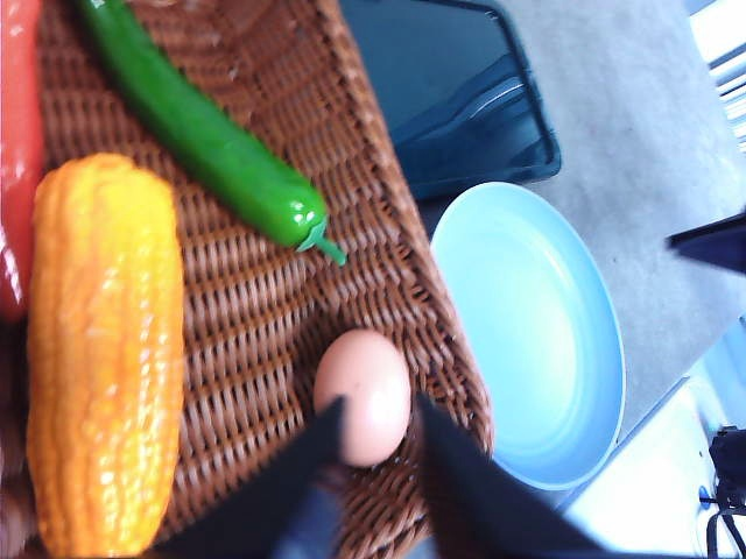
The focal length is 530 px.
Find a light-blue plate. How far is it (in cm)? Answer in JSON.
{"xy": [525, 282], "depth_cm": 39.1}
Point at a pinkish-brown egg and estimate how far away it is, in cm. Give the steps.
Pixel: (361, 367)
Endpoints: (361, 330), (361, 466)
Apparent size = 466 - 330 = 136 px
Real size ~ 5.9 cm
Distance from the camera = focal length * real size / apparent size = 530 * 5.9 / 136 = 23.0 cm
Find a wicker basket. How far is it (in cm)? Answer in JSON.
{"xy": [265, 305], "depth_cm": 25.0}
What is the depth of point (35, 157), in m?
0.18
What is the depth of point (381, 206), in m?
0.25
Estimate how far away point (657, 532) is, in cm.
41.1
